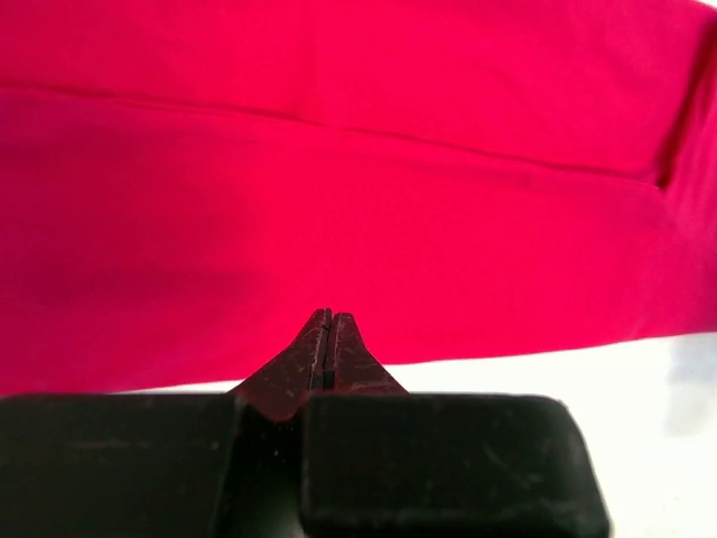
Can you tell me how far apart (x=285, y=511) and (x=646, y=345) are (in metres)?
0.365

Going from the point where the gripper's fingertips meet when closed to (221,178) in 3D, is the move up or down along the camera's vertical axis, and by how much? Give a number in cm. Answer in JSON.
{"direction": "up", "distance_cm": 5.8}

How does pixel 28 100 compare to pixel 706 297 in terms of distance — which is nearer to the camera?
pixel 28 100

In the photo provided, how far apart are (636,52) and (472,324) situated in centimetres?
18.4

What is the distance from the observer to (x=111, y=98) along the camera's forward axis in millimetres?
166

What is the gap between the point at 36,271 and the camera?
0.173 metres

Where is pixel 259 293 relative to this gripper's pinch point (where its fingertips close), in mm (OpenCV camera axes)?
(-38, -7, 60)

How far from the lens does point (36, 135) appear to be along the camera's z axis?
0.526ft

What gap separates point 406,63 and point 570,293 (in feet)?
0.596

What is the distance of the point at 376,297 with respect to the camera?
23.5 cm

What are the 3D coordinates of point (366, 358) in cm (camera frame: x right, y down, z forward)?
(0.4, 1.9, 10.1)

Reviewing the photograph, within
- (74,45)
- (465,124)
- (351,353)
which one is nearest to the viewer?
(351,353)

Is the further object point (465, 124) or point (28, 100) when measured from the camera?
point (465, 124)

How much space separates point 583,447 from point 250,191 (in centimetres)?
18.1

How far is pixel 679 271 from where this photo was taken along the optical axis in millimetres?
317

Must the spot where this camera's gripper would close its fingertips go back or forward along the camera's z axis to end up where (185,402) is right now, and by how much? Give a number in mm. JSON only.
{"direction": "back", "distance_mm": 115}

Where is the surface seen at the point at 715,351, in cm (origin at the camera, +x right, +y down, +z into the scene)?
(31.4, 6.7, 37.4)

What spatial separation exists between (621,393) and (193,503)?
1.281 feet

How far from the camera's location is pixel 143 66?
16.6 cm

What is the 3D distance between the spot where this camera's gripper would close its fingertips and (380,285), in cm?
8.7

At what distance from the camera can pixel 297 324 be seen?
221mm

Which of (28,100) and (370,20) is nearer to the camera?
(28,100)

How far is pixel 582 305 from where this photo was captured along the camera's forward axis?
0.961ft

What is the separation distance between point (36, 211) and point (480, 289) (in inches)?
8.65

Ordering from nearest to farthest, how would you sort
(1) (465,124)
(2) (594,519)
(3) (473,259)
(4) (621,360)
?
(2) (594,519)
(1) (465,124)
(3) (473,259)
(4) (621,360)

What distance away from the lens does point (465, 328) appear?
0.262m

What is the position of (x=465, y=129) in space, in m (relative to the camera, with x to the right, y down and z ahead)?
(0.059, -0.073, 0.224)
